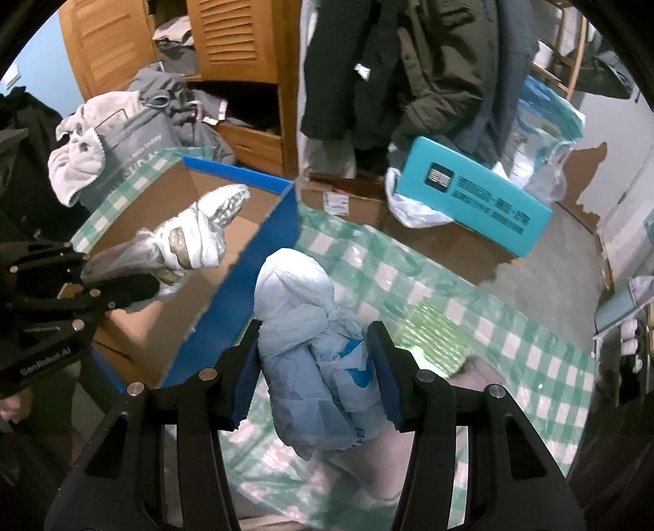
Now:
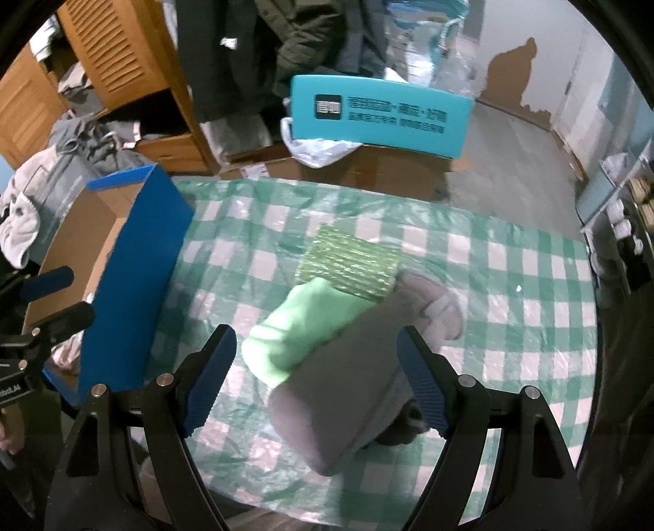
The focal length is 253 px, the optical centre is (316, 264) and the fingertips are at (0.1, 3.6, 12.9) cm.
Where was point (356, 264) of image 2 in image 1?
[442, 340]
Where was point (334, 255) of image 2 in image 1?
[428, 328]
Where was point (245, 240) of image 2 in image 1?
[355, 288]
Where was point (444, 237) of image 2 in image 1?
[504, 334]
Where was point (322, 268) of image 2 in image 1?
[417, 337]
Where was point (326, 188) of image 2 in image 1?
[432, 264]
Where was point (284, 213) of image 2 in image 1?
[393, 274]
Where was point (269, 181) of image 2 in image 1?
[384, 239]
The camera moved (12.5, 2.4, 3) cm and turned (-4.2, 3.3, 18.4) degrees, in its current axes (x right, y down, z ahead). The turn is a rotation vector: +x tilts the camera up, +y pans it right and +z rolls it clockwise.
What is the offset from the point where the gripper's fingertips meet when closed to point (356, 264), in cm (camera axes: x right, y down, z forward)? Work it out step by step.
In image 1: (442, 340)
Lens distortion: too large to triangulate
Depth ≈ 28.2 cm
Right of the camera = (x - centre x) × depth / focal length = (356 - 316) × 28.2 / 253 = 4.5 cm
Down from the camera = (y - centre y) × depth / focal length = (264 - 264) × 28.2 / 253 = 0.0 cm
Offset = (right, down, depth) - fingertips = (4.5, 0.0, 28.2) - (0.1, 3.6, 12.9) = (4.4, -3.6, 15.3) cm
Between the fingers? no
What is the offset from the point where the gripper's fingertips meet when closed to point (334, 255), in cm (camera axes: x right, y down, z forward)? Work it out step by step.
In image 1: (428, 328)
Lens distortion: too large to triangulate
Depth ≈ 28.7 cm
Right of the camera = (x - centre x) × depth / focal length = (334 - 316) × 28.7 / 253 = 2.0 cm
Down from the camera = (y - centre y) × depth / focal length = (255 - 264) × 28.7 / 253 = -1.0 cm
Offset = (right, down, depth) - fingertips = (2.0, -1.0, 28.7) - (0.1, 3.6, 12.9) = (1.9, -4.6, 15.8) cm
Between the fingers? no
